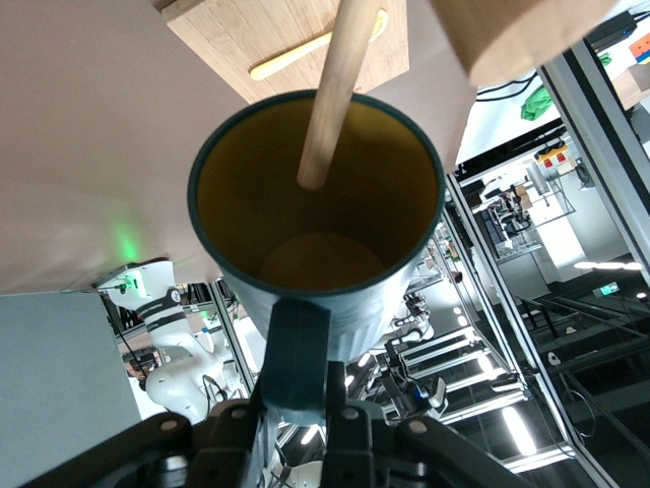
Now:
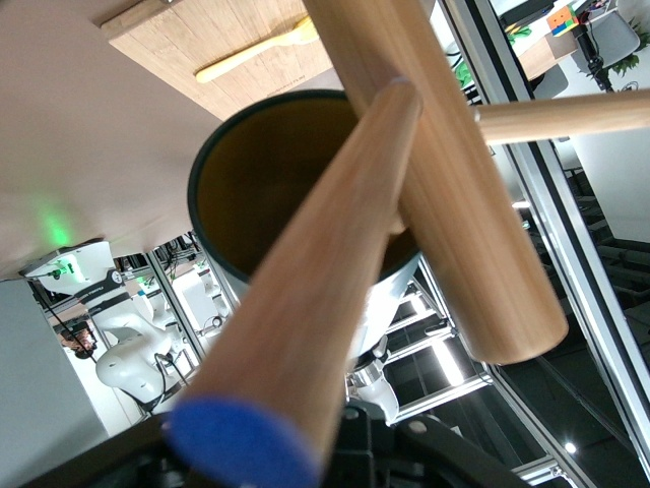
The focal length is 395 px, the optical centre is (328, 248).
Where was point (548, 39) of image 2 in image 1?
[632, 71]
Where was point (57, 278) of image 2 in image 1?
[123, 292]
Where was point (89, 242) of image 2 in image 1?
[155, 260]
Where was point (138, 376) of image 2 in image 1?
[185, 397]
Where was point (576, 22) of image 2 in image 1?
out of view
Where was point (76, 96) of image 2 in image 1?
[140, 87]
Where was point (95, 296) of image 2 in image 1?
[154, 312]
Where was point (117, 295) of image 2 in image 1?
[174, 313]
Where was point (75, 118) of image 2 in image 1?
[140, 113]
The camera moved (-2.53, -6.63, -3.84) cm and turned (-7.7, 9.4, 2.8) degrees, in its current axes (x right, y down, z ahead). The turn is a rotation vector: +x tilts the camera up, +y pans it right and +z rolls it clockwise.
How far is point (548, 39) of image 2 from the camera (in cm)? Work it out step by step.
In image 1: (632, 71)
Lens distortion: small
With the camera's turn undone = (632, 71) rotated by (7.7, -9.4, -2.8) degrees = (547, 13)
Shift in y = 13 − 39 = -26 px
Pixels from centre = 13 − 248 = -235 px
Depth = (focal length × move down − pixels from centre × move ahead) / shift = (395 × (-6.63) − (-235) × (-3.84)) / (-26) = (-2618.85 − 902.4) / (-26) = -3521.25 / (-26) = 135.4 cm
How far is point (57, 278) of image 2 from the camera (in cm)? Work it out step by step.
In image 1: (123, 292)
Lens distortion: small
With the camera's turn undone = (123, 292) rotated by (7.7, -9.4, -2.8) degrees = (36, 253)
Shift in y = 253 − 278 = -25 px
Pixels from centre = 253 − 248 = 5 px
Depth = (focal length × move down − pixels from centre × move ahead) / shift = (395 × (-6.63) − 5 × (-3.84)) / (-25) = (-2618.85 − (-19.2)) / (-25) = -2599.65 / (-25) = 104.0 cm
